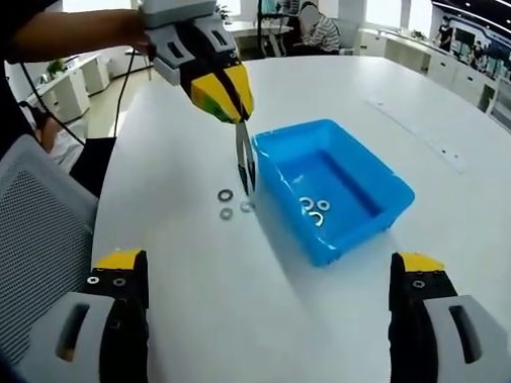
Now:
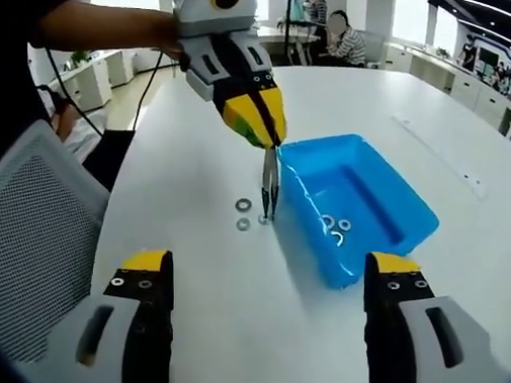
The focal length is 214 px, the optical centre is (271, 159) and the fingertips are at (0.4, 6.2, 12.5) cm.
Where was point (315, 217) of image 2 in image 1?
[293, 200]
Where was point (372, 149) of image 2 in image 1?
[346, 132]
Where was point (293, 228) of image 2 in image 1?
[275, 213]
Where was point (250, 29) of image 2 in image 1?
[214, 15]
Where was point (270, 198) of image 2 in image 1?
[248, 175]
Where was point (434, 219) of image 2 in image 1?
[410, 193]
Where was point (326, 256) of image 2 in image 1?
[308, 236]
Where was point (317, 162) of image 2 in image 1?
[293, 148]
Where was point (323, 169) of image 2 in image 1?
[299, 155]
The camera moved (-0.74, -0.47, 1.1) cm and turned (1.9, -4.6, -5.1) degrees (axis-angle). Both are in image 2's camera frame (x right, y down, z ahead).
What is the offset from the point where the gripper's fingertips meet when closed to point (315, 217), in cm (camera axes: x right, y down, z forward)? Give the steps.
Same point in image 1: (293, 200)
Lens distortion: too large to triangulate
Depth by eye: about 17.8 cm
Right of the camera: about 3.8 cm
Down from the camera: about 5.1 cm
From the fingertips = (right, down, depth) - fingertips = (3.8, 5.1, 17.8) - (0.4, 6.2, 12.5) = (3.4, -1.1, 5.3) cm
Would closing now pinch that exact spot? no
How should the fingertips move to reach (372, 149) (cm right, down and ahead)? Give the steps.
Same point in image 1: (346, 132)
Lens distortion: small
With the camera's turn undone = (346, 132) rotated by (-1.9, 4.6, 5.1) degrees = (367, 146)
Shift in x = 367 - 372 = -5 px, too small to triangulate
Depth by eye: about 25.1 cm
Right of the camera: about 13.0 cm
Down from the camera: about -1.3 cm
From the fingertips = (right, down, depth) - fingertips = (13.0, -1.3, 25.1) - (0.4, 6.2, 12.5) = (12.6, -7.5, 12.6) cm
Would closing now pinch that exact spot? no
